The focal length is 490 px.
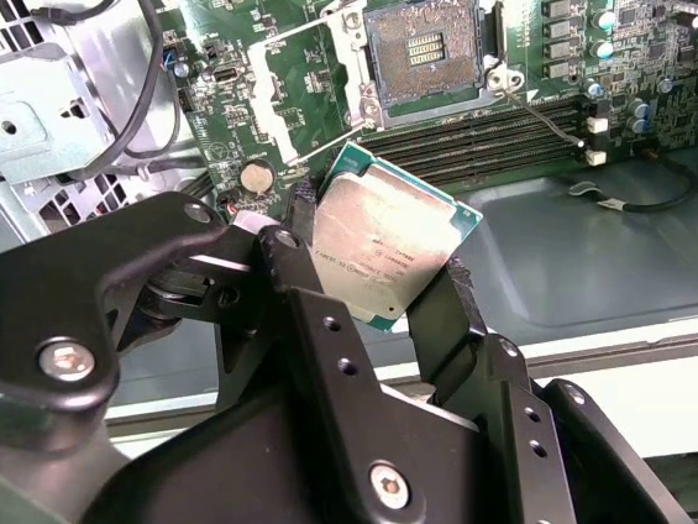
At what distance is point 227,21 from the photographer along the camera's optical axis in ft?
0.85

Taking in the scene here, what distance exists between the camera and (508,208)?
29.8cm

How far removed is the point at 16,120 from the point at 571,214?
0.921ft

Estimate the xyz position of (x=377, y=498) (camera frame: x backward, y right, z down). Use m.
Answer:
(-0.061, 0.004, 0.030)

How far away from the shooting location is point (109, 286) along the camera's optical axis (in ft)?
0.26

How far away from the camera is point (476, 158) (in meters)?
0.30

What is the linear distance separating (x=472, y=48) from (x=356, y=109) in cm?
6.9

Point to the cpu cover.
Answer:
(264, 95)

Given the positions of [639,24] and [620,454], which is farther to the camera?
[639,24]

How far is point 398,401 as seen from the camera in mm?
88

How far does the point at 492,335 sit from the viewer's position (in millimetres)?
124

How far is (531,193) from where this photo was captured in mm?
307

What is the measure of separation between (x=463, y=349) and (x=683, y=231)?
0.596 ft

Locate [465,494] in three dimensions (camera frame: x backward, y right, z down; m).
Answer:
(-0.077, 0.018, 0.037)

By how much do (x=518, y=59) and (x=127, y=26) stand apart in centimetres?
21.8

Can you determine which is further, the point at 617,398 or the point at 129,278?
the point at 617,398

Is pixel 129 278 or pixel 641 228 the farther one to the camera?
pixel 641 228

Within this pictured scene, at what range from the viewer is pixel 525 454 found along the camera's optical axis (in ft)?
0.28
